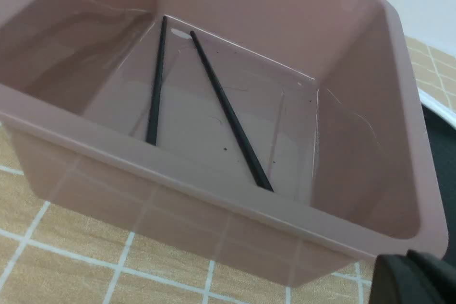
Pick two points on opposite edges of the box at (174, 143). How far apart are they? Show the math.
True size ≈ 21.7 cm
Opposite edges: (13, 143), (428, 143)
Size in the image = 428 - 13 = 415 px
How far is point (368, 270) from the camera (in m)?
0.298
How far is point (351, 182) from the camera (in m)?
0.283
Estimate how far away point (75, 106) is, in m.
0.284
